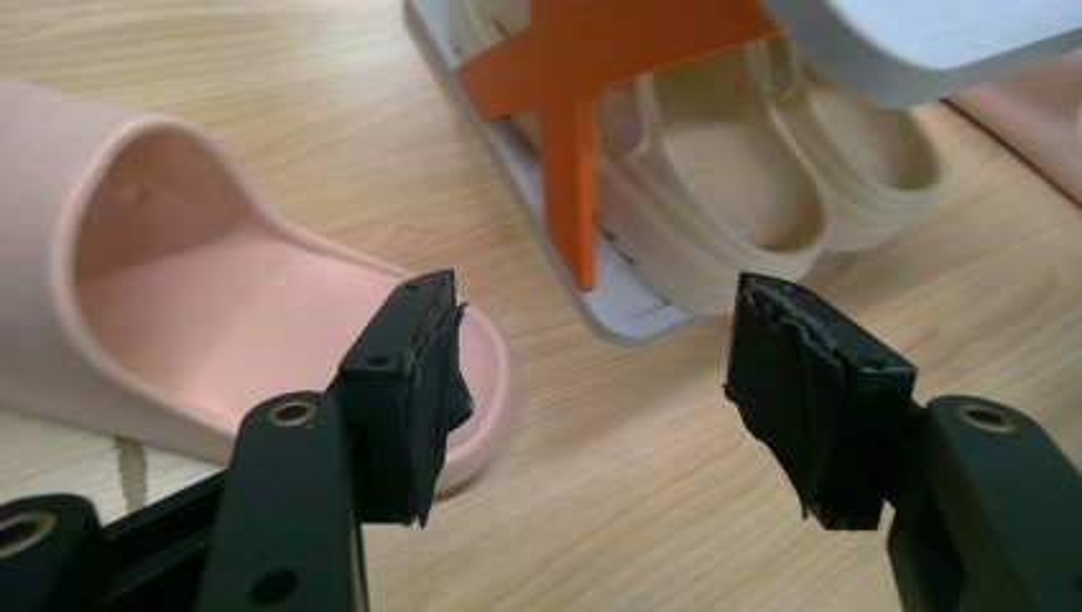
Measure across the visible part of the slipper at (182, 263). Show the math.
Actual size ~ 10.8 cm
Edges: (137, 436), (213, 147)
Size in the image = sqrt((213 - 137)**2 + (436 - 147)**2) = 299 px
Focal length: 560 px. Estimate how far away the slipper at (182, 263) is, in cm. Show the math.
Depth = focal length * actual size / size in the image = 560 * 10.8 / 299 = 20.2 cm
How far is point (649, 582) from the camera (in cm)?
22.5
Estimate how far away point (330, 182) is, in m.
0.267
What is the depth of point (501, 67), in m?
0.258
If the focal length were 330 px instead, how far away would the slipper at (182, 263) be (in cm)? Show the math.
Depth = focal length * actual size / size in the image = 330 * 10.8 / 299 = 11.9 cm
